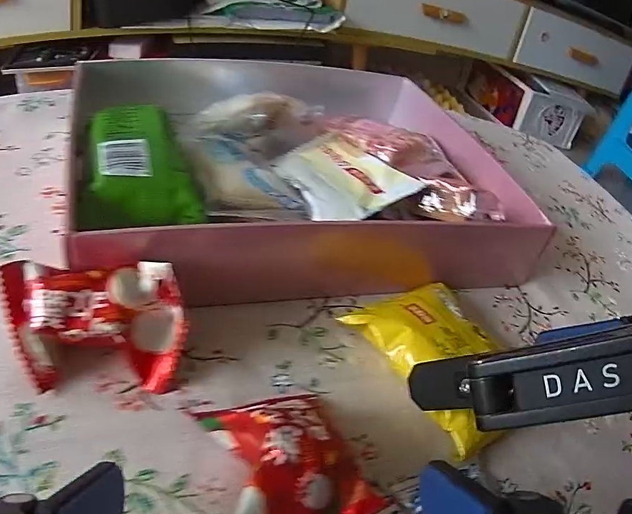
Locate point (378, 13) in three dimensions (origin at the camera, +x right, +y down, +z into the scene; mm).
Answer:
(143, -536, 1076)

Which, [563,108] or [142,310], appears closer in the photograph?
[142,310]

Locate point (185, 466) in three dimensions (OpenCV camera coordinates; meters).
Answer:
(-0.045, 0.072, 0.170)

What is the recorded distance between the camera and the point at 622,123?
1.218 meters

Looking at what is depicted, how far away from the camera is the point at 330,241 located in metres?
0.228

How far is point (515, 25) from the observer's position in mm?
1179

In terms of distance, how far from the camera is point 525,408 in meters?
0.138

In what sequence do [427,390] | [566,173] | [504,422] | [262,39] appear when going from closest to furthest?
[504,422], [427,390], [566,173], [262,39]

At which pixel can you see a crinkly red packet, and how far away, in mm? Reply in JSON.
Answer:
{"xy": [302, 475], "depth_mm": 143}

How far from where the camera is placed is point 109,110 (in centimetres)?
26.6

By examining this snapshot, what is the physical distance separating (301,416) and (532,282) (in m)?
0.205

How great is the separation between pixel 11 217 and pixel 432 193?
222mm

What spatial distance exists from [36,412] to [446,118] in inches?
12.63

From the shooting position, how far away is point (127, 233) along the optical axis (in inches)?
7.48

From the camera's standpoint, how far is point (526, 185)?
416 millimetres

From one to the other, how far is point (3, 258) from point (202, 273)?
105 millimetres

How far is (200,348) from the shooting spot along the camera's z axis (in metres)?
0.212

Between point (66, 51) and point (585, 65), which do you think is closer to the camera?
point (66, 51)
